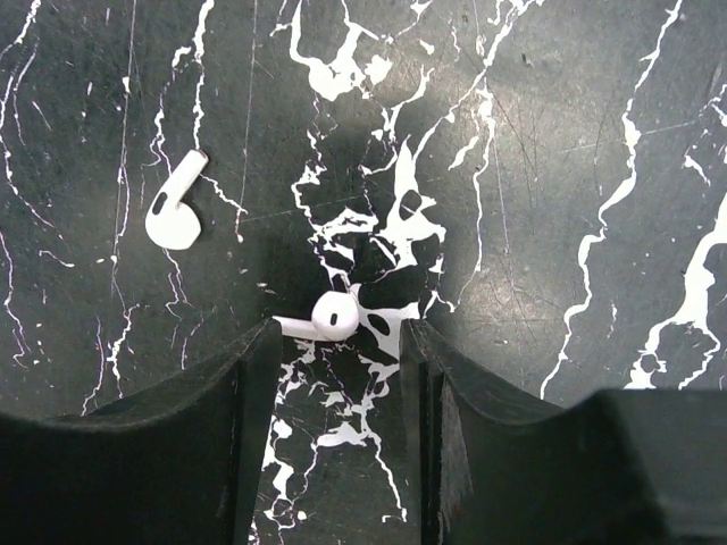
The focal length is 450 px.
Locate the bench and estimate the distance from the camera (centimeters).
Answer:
(545,170), 13.7 centimeters

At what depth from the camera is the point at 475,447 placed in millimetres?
60

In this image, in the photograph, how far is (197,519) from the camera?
0.231 ft

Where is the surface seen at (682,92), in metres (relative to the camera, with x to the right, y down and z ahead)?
(0.092, -0.053, 0.127)

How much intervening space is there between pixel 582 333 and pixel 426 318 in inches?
2.10

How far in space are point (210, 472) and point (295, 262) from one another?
3.37 inches

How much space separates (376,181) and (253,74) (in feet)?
0.162

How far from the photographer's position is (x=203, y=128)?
0.142 metres

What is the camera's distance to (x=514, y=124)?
0.439ft

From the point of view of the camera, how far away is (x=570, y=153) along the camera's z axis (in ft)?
0.443

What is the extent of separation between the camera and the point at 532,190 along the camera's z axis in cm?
13.9

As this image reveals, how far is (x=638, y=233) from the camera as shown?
0.140 m

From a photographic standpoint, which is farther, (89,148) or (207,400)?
(89,148)

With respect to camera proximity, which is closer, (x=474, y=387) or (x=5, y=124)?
(x=474, y=387)

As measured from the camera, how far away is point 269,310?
0.159 m

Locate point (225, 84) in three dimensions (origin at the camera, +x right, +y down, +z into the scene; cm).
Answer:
(-4.3, -5.9, 13.7)

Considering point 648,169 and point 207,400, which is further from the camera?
point 648,169

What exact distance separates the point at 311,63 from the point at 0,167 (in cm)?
11.3
